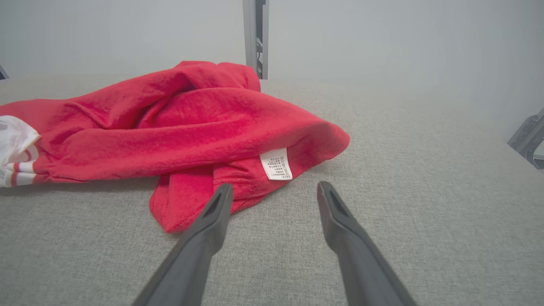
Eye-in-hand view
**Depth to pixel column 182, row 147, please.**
about 16.9 centimetres

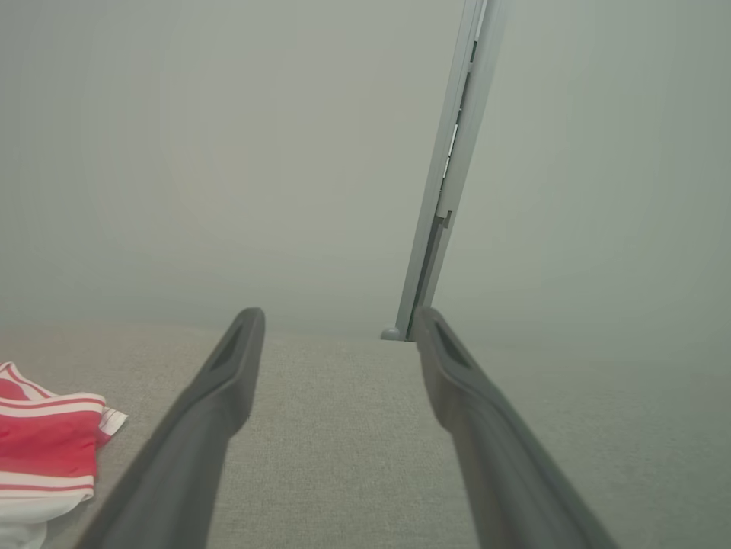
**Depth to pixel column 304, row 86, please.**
about 60.3 centimetres

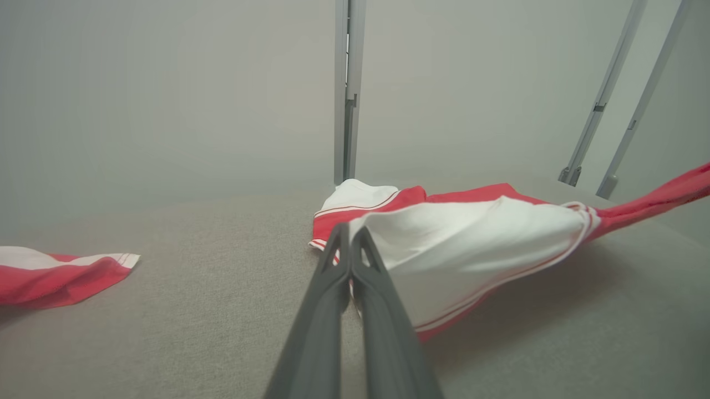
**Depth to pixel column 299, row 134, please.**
about 73.9 centimetres

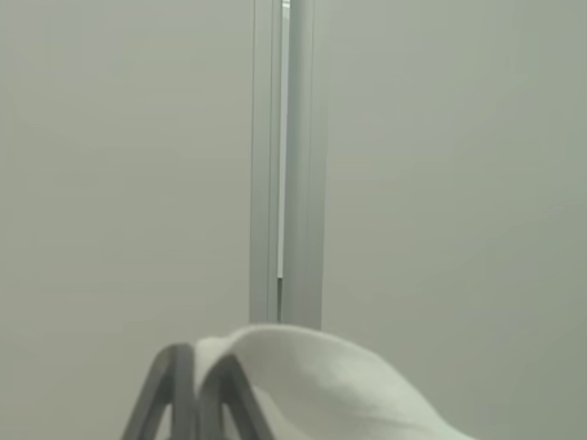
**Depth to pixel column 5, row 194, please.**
about 49.1 centimetres

